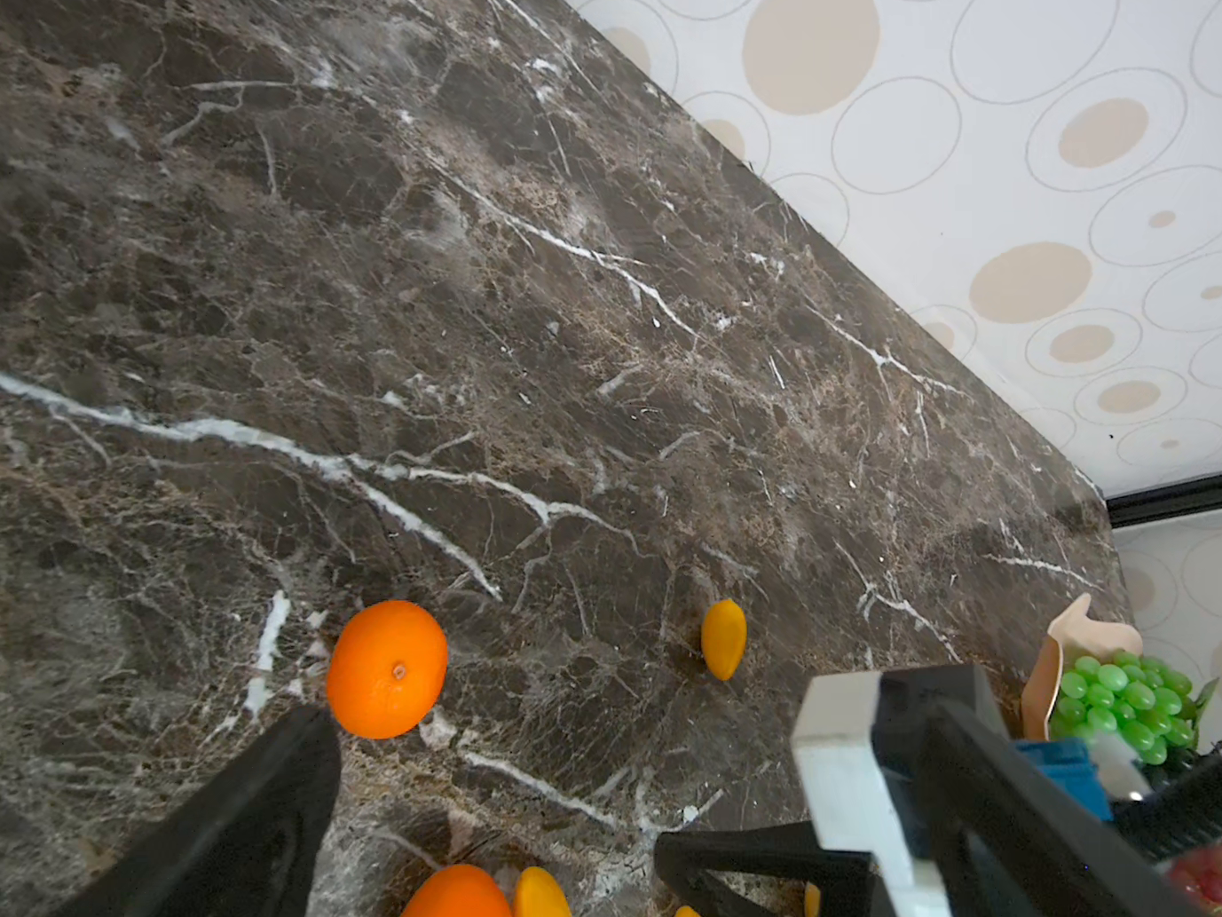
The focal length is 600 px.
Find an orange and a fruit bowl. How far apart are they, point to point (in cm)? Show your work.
Orange: pixel (392, 648), depth: about 21.9 cm
Fruit bowl: pixel (1078, 636), depth: about 52.5 cm
Difference in the image plane: about 49.7 cm
Depth difference = 52.5 - 21.9 = 30.6 cm
Distance = sqrt(difference in the image plane^2 + depth difference^2) = sqrt(49.7^2 + 30.6^2) = 58.4 cm
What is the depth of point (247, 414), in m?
0.244
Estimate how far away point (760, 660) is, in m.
0.358
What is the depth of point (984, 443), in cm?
64.9
